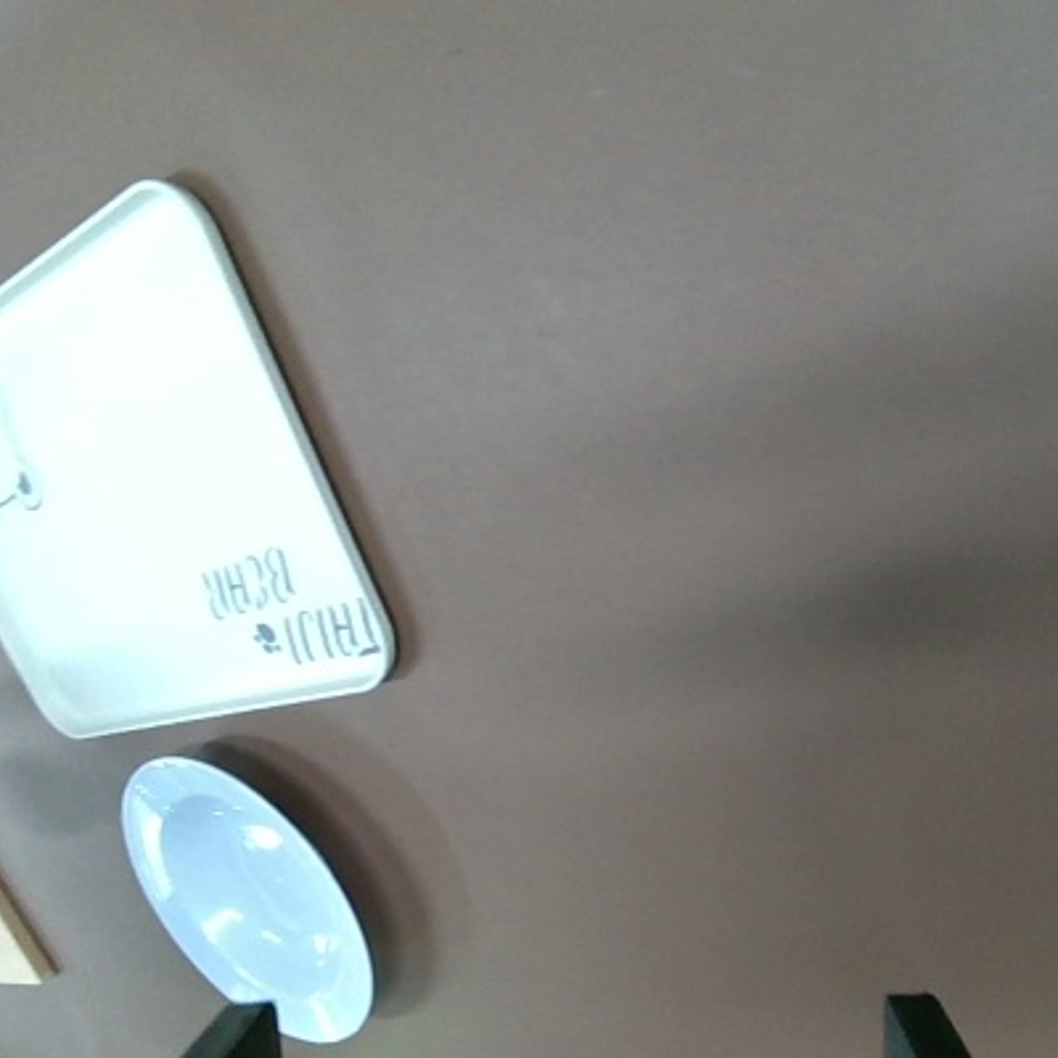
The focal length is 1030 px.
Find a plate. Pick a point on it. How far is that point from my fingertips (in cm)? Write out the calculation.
Where the fingertips would meet: at (587, 1012), depth: about 16.4 cm
Plate: at (239, 887), depth: about 69.8 cm
Forward = object depth - fingertip depth = 69.8 - 16.4 = 53.4 cm
Right of the fingertips: about -27.3 cm
Down from the fingertips: about 11.0 cm
Total distance = sqrt(forward^2 + right^2 + down^2) = sqrt(53.4^2 + (-27.3)^2 + 11.0^2) = 61.0 cm
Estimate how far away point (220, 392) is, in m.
0.51
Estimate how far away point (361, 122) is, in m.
0.41
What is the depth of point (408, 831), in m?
0.59
